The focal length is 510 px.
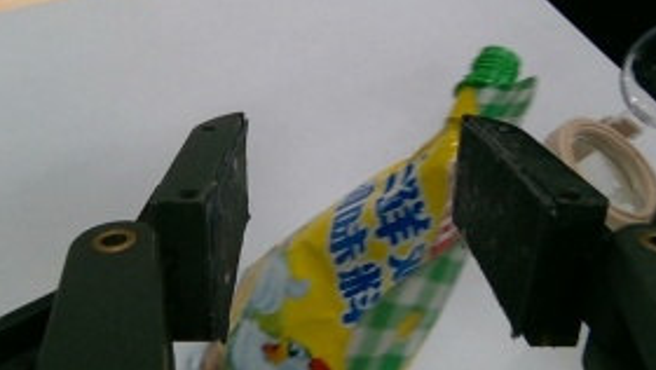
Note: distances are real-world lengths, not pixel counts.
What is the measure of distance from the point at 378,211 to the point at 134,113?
0.676 feet

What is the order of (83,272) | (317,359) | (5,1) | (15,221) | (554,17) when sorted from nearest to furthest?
(83,272), (317,359), (15,221), (5,1), (554,17)

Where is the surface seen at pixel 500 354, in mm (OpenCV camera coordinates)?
(111, 110, 344)

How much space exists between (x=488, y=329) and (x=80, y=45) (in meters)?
0.335

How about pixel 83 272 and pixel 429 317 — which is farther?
pixel 429 317

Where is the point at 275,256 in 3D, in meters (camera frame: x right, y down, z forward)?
(-0.024, 0.032, 0.230)

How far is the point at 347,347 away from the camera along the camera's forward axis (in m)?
0.191

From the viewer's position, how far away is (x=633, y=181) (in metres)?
0.349

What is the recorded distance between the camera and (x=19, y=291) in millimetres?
250

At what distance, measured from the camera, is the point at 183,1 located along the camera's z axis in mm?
390

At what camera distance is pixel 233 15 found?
403mm

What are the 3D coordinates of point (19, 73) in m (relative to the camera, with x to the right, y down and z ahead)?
(-0.194, -0.070, 0.305)

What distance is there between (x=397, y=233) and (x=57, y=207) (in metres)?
0.199

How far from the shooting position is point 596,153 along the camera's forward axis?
362mm

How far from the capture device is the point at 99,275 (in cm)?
6.4

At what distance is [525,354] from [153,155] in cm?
27.6

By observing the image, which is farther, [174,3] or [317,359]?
[174,3]

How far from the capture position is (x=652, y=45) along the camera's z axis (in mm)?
327

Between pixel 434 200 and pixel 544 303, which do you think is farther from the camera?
pixel 434 200

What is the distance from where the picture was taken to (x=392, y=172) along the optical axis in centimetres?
19.9

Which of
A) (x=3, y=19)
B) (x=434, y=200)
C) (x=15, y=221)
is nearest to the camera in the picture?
(x=434, y=200)

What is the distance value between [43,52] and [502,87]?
0.950 ft

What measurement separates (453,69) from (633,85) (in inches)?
6.54
